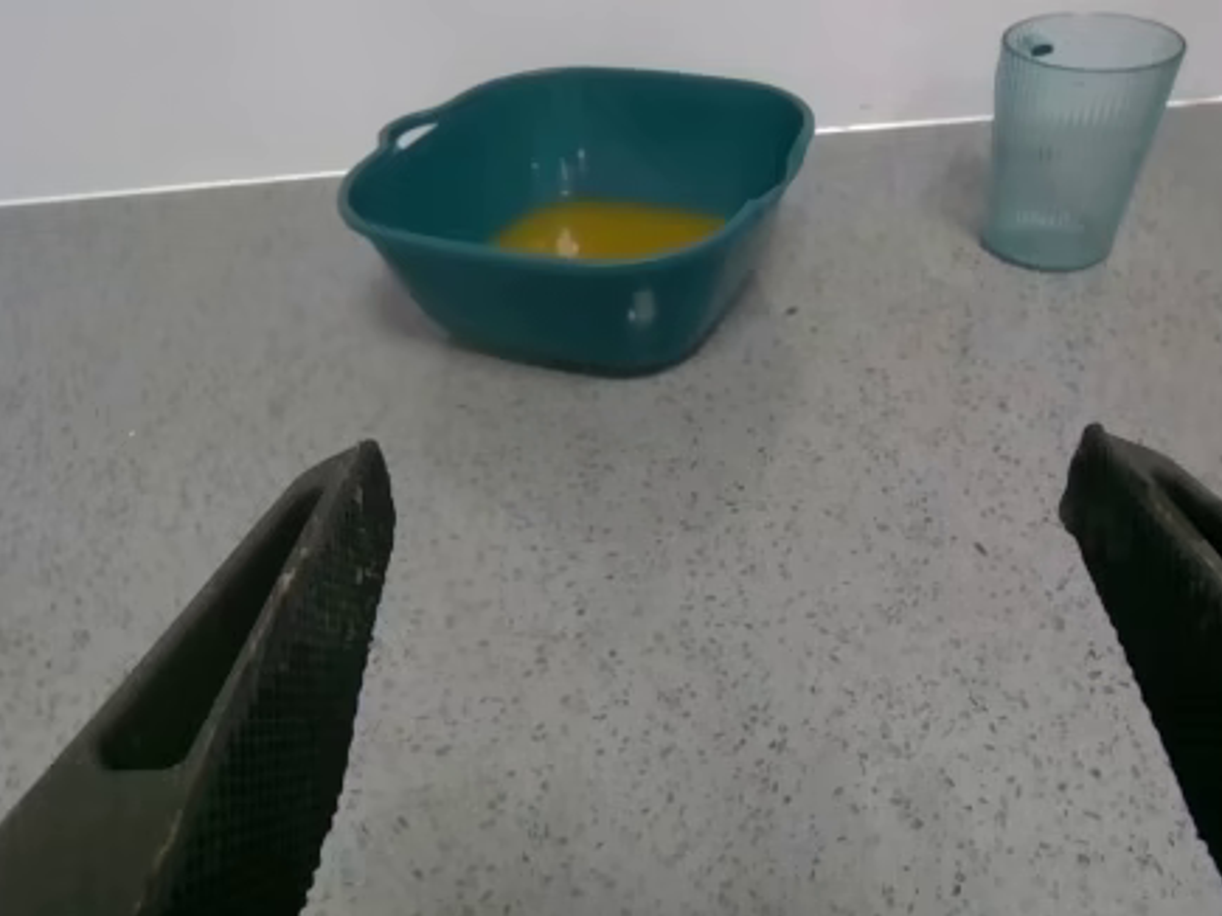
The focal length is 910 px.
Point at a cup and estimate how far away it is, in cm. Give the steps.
Position in the image: (1052, 206)
Opposite edges: (992, 124), (1143, 154)
Span in pixels = √((1143 - 992)² + (154 - 124)²) = 154 px
True span ≈ 7.4 cm
Distance = focal length · true span / span in pixels = 910 · 7.4 / 154 = 43.7 cm
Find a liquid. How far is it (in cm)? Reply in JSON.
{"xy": [577, 229], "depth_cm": 55.3}
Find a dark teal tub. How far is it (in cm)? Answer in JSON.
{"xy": [689, 141], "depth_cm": 53.4}
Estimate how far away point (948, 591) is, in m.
0.340
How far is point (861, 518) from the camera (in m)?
0.371
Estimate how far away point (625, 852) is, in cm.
27.8
